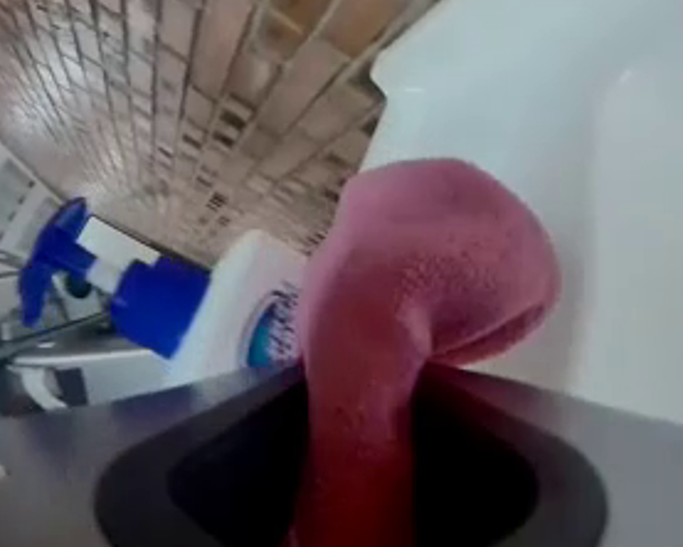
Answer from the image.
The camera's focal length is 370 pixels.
**Question:** Is the soap dispenser at (203, 296) less than 30 centimetres from the camera? Answer yes or no.
**Answer:** yes

**Question:** Find a soft cloth and give the pixel.
**Answer:** (422, 277)

**Question:** How much farther into the scene does the spot at (82, 67) lie than the spot at (230, 8)? Report lengths in centimetres.
**Answer:** 25.9 centimetres

